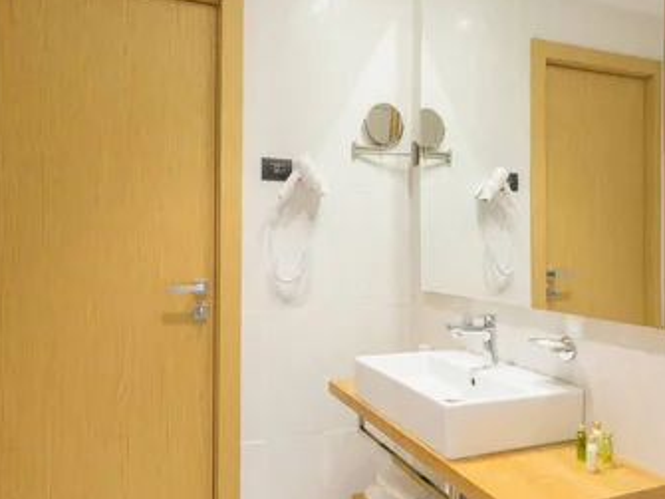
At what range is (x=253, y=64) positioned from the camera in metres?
1.98

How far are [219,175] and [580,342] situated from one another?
1284 millimetres

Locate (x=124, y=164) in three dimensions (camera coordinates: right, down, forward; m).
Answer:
(-0.70, -0.29, 1.90)

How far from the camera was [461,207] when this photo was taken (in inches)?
74.7

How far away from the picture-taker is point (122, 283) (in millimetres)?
1906

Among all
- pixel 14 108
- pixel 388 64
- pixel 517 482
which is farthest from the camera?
pixel 388 64

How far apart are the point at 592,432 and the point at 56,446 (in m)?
1.64

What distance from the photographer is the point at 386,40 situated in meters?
2.15

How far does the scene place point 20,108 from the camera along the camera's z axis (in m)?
1.81

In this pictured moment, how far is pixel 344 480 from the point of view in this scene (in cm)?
215

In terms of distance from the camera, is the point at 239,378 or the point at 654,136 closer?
the point at 654,136

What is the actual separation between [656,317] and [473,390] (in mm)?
599

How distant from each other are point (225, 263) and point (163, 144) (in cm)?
46

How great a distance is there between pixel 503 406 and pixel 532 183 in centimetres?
66

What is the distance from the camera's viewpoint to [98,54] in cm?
188

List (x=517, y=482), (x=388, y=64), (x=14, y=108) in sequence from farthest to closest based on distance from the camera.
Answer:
(x=388, y=64)
(x=14, y=108)
(x=517, y=482)

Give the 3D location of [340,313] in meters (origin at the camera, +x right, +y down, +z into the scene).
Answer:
(0.03, 0.24, 2.12)

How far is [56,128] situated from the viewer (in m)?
1.84

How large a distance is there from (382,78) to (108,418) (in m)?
1.58

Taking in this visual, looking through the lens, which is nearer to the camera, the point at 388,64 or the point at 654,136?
the point at 654,136

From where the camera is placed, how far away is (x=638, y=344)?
4.04ft

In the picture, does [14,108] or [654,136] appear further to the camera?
[14,108]

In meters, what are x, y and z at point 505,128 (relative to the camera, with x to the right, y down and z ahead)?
(0.54, -0.38, 1.69)
